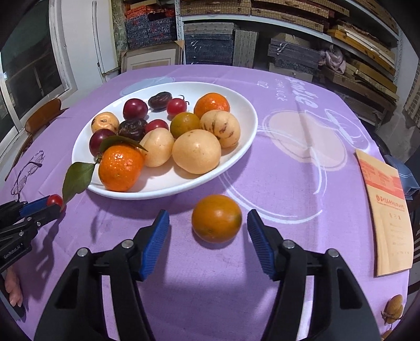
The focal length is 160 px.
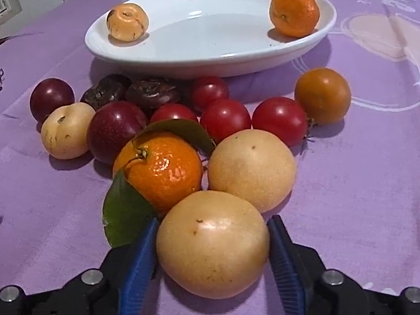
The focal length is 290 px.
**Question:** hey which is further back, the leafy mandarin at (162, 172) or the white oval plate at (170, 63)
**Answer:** The white oval plate.

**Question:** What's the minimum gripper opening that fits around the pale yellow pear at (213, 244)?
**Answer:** 45 millimeters.

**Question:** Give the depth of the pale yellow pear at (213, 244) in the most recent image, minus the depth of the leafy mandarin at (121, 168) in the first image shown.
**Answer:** -21 millimeters.

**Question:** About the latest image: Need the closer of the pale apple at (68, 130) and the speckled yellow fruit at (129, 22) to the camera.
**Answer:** The pale apple.

